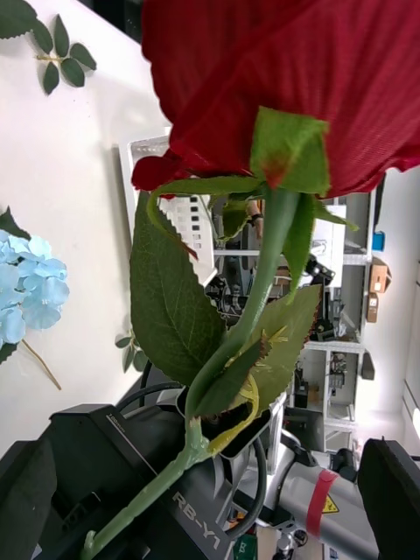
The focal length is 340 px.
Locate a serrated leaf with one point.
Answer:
(171, 288)

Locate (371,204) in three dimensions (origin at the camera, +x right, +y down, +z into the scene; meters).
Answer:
(2.493, -1.161, 5.210)

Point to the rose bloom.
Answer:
(288, 95)

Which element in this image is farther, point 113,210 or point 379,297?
point 379,297

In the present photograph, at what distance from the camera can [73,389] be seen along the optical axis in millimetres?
574

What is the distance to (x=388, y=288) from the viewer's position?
5551 mm

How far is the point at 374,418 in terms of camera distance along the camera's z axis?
584.8 centimetres

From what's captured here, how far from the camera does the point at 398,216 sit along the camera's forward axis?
17.479 ft

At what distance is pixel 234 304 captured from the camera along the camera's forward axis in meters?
1.30

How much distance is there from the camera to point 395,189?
207.03 inches

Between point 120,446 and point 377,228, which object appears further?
point 377,228

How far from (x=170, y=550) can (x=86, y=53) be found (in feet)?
2.22

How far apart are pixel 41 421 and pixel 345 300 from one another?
587.2 centimetres

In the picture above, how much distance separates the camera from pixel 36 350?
0.49m

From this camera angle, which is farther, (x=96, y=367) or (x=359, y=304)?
(x=359, y=304)

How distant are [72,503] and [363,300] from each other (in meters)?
6.07

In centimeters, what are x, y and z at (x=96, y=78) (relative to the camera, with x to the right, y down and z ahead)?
(-19.8, -36.0, 60.5)

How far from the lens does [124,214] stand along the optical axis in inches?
28.07

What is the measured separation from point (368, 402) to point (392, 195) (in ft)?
11.58
